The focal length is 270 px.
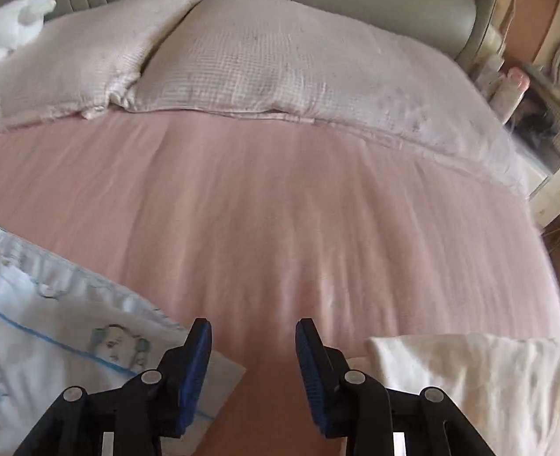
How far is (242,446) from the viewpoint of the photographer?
0.365ft

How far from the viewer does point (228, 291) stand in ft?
0.53

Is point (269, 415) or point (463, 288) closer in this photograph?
point (269, 415)

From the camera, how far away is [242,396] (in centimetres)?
12.9

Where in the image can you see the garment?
[15,323]

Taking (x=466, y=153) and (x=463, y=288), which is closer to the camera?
(x=463, y=288)

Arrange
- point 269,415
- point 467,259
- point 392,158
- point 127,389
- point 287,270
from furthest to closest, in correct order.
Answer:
1. point 392,158
2. point 467,259
3. point 287,270
4. point 269,415
5. point 127,389

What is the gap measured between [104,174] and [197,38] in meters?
0.20

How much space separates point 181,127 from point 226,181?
0.282 feet

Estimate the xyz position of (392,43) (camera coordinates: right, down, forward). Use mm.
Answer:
(208, -334, 376)

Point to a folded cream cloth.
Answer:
(476, 388)

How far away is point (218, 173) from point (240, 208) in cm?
4.1

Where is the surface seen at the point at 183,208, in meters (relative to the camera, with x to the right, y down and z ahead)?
(-0.070, -0.015, 0.190)

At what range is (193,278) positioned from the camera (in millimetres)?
162

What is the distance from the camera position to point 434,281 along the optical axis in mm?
199

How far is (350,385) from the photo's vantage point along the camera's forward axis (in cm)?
6.9

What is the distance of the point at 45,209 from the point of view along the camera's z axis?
16.2 centimetres

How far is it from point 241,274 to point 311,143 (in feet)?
0.52

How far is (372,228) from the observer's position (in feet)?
0.71
